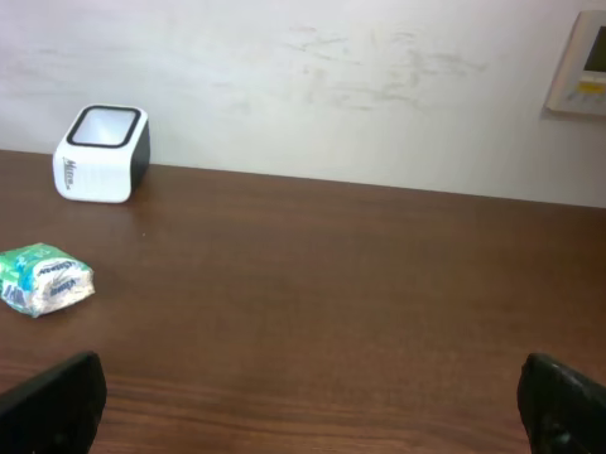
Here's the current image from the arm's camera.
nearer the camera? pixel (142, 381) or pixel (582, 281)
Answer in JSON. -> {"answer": "pixel (142, 381)"}
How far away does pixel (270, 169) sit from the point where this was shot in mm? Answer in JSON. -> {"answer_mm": 628}
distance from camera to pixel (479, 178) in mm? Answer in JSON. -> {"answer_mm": 630}
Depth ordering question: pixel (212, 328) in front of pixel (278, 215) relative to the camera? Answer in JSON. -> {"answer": true}
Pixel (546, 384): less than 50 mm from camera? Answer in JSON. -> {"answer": false}
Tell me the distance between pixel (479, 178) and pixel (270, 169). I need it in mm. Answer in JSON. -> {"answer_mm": 322}
